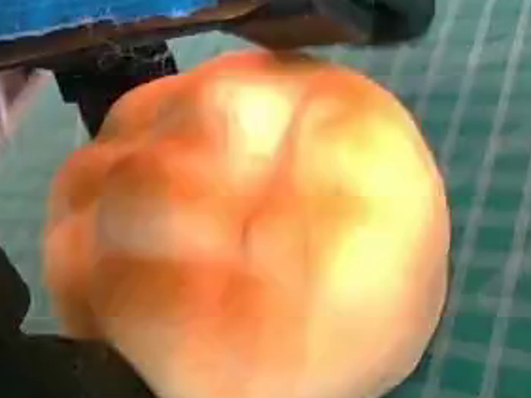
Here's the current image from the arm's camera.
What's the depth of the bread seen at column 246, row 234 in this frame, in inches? I'd estimate 4.5 inches.
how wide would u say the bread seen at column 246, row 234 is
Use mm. Roughly 65 millimetres.
